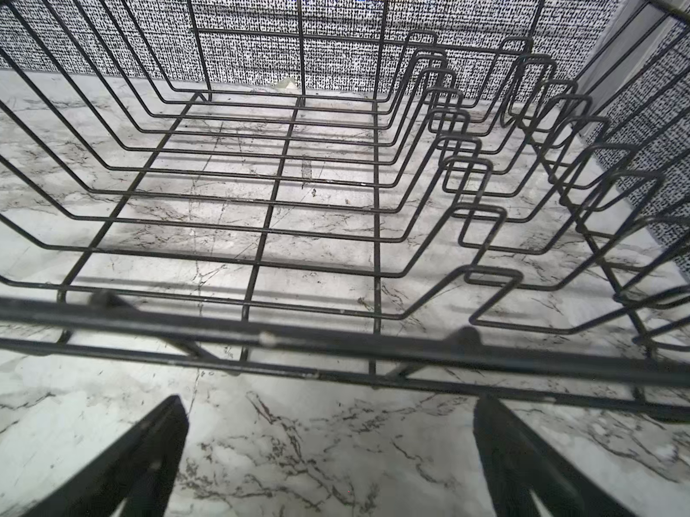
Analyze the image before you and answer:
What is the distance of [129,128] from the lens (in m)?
0.283

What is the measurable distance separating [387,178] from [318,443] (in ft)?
0.664

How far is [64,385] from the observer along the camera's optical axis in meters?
0.152

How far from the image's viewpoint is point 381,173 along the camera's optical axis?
10.59 inches

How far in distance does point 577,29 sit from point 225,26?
423 millimetres

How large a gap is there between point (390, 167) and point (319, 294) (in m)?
0.144

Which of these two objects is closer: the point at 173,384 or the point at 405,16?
the point at 173,384

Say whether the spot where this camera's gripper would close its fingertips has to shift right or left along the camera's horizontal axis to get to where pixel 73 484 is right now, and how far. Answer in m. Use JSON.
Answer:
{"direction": "left", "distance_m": 0.051}

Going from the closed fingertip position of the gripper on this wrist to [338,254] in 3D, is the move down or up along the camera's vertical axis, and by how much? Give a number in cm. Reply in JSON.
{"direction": "up", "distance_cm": 5.0}

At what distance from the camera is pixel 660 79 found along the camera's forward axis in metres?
0.321

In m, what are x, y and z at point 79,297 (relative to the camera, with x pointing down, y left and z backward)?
(0.024, 0.174, -0.178)

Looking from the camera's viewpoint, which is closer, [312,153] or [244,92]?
[312,153]

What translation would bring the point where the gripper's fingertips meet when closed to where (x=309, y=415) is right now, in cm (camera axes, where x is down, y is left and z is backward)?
(3.1, 1.3, -6.0)

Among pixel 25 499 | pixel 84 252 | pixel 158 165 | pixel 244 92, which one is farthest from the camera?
pixel 244 92

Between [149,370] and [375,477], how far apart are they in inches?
5.22

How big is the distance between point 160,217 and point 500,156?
320mm

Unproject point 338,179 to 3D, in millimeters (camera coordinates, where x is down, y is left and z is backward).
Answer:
(-67, 7, -260)

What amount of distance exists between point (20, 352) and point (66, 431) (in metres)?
0.059

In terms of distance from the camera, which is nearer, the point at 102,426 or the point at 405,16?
the point at 102,426

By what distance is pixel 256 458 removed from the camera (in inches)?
5.63

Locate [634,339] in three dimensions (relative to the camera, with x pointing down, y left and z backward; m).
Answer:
(0.047, -0.181, -0.195)

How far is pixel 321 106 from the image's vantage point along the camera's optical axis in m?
0.332

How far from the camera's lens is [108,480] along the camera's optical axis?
6.2cm

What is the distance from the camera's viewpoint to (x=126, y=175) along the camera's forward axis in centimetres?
24.3

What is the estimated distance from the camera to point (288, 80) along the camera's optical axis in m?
0.379

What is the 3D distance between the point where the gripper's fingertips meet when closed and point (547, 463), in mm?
59

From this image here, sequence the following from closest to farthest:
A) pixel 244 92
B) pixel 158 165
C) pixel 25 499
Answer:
1. pixel 25 499
2. pixel 158 165
3. pixel 244 92
